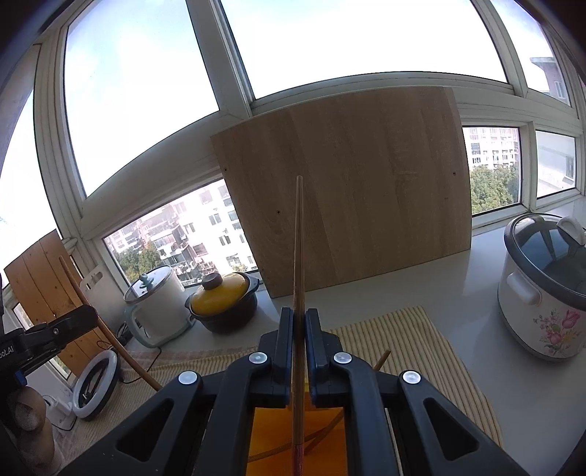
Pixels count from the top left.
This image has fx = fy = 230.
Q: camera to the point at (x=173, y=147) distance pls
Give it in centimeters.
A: Roughly 44 cm from the viewpoint.
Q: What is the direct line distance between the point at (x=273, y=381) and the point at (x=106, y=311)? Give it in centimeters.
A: approx 87 cm
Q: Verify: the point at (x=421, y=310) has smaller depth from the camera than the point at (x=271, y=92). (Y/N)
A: Y
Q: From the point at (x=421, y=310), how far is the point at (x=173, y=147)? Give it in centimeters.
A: approx 64 cm
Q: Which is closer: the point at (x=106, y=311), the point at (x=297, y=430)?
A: Should be the point at (x=297, y=430).
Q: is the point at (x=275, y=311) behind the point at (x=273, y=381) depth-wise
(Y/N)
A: Y
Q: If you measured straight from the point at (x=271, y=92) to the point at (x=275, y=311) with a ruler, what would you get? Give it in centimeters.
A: Close to 52 cm.
